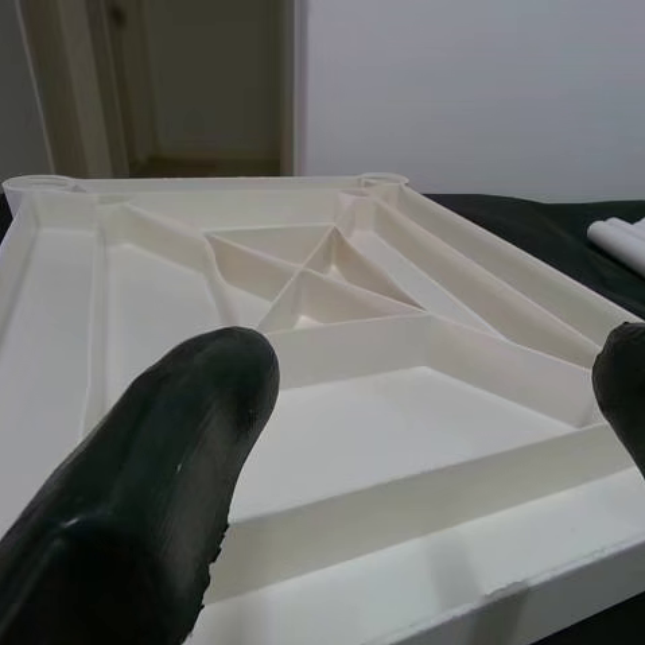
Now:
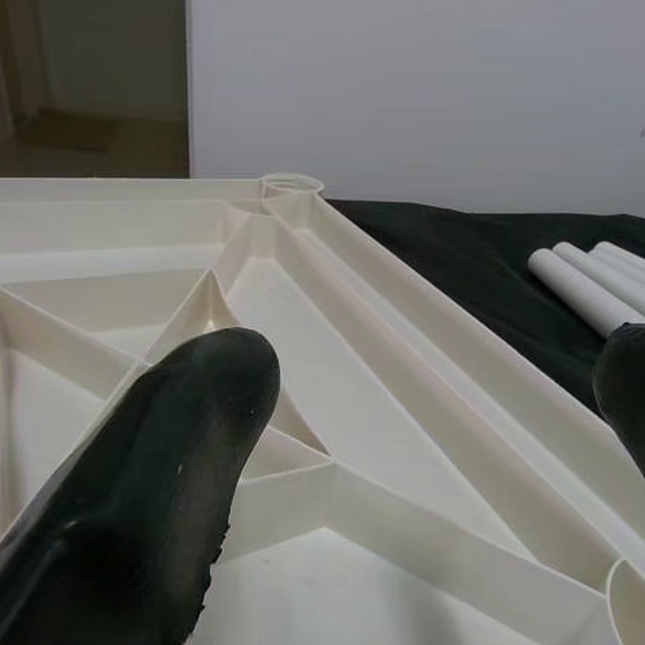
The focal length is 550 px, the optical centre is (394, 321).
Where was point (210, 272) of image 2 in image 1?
[335, 228]
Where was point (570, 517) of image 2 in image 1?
[585, 351]
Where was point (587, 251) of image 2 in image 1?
[633, 223]
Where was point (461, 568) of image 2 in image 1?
[509, 368]
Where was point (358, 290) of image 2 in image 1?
[439, 243]
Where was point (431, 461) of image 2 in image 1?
[492, 331]
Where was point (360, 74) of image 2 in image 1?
[436, 90]
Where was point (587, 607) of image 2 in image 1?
[590, 387]
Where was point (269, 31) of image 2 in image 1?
[366, 62]
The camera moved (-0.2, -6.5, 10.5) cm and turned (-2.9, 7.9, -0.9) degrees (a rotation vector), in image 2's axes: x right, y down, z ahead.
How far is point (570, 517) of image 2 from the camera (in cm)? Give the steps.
Match in image 1: (585, 351)
Lens distortion: small
Without the rotation = (585, 351) rotated by (2.9, -7.9, 0.9) degrees = (503, 325)
Shift in y = 325 - 517 = -192 px
Pixels from centre = 325 - 321 = 4 px
Depth = (focal length * move down - pixels from centre * move ahead) / shift = (550 * (-6.5) - 4 * 10.5) / (-192) = (-3575 - 42) / (-192) = -3617 / (-192) = 18.8 cm
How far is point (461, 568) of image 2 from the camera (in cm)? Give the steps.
Match in image 1: (509, 368)
Lens distortion: small
Without the rotation = (509, 368) rotated by (2.9, -7.9, 0.9) degrees = (431, 341)
Shift in y = 341 - 568 = -227 px
Pixels from centre = 341 - 321 = 20 px
Depth = (focal length * move down - pixels from centre * move ahead) / shift = (550 * (-6.5) - 20 * 10.5) / (-227) = (-3575 - 210) / (-227) = -3785 / (-227) = 16.7 cm
